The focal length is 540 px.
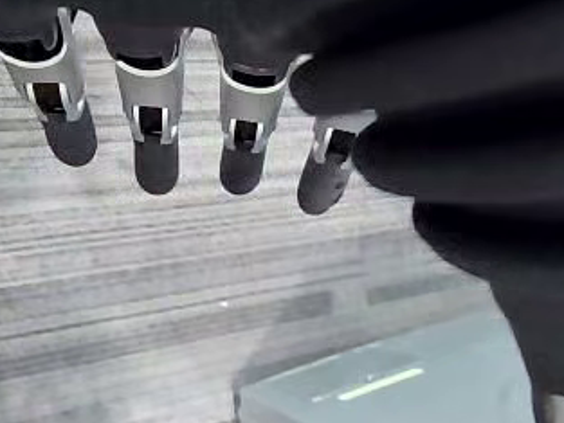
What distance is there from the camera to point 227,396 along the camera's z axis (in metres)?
0.558

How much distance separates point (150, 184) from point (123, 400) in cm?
40.0

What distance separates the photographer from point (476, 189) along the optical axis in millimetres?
62

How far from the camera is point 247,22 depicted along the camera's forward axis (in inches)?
2.87

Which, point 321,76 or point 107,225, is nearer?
point 321,76

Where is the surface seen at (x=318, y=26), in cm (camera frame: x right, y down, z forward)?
(0.4, -2.1, 6.6)

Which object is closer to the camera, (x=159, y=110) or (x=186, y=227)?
(x=159, y=110)

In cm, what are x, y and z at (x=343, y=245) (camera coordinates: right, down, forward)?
(7.0, 4.0, 62.1)

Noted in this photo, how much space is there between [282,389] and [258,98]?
43.3cm

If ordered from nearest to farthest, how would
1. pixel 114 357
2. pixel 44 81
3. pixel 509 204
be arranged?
pixel 509 204
pixel 44 81
pixel 114 357

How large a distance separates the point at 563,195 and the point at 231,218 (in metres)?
0.531

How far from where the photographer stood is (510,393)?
1.213ft

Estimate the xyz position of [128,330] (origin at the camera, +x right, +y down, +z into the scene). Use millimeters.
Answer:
(-154, 120, 533)

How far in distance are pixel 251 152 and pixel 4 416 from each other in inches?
17.73

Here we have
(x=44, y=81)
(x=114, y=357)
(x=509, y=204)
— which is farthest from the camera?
(x=114, y=357)

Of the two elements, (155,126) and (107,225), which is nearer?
(155,126)

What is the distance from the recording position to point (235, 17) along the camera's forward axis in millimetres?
75

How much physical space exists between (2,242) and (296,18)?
20.22 inches

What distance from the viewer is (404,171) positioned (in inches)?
2.69

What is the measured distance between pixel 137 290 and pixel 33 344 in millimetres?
109

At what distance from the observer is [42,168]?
0.522m

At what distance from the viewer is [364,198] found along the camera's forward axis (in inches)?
25.09

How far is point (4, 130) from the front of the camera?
1.685 ft
